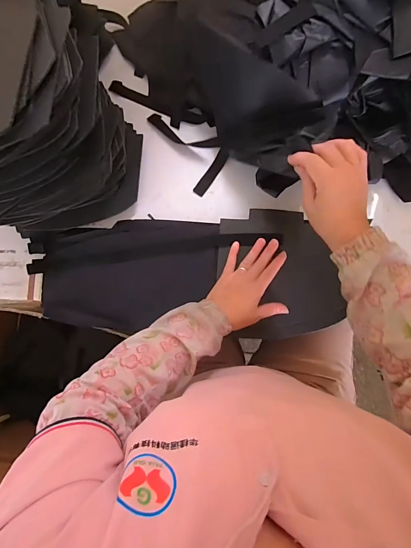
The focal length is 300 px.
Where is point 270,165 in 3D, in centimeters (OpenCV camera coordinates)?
(10.1, -16.8, 46.7)

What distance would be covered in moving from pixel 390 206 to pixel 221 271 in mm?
321

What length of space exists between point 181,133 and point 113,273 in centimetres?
29.2

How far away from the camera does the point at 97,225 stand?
561 mm

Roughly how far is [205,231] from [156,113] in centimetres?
25.4

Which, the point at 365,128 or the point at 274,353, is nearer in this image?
the point at 365,128

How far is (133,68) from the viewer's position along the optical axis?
0.592m

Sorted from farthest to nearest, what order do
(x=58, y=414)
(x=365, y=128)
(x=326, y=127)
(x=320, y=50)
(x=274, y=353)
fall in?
(x=274, y=353)
(x=365, y=128)
(x=320, y=50)
(x=326, y=127)
(x=58, y=414)

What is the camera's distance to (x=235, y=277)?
0.490 metres

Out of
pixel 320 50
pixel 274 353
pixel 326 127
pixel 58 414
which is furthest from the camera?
pixel 274 353

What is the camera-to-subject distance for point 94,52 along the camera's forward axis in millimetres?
391

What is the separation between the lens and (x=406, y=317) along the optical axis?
340mm

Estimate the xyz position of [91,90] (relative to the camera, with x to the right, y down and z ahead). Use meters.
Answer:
(-0.147, -0.236, 0.389)

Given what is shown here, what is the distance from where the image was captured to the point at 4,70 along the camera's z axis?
1.087ft

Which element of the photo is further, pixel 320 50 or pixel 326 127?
pixel 320 50

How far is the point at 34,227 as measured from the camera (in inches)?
21.82

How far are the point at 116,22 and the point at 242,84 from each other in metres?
0.298

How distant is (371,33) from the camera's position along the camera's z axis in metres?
0.440

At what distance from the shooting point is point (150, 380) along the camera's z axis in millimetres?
385

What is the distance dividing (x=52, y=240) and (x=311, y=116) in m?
0.488

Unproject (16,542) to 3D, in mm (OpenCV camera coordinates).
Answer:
(-124, 176, 198)

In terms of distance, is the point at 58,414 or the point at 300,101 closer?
the point at 58,414

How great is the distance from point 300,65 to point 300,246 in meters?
0.280
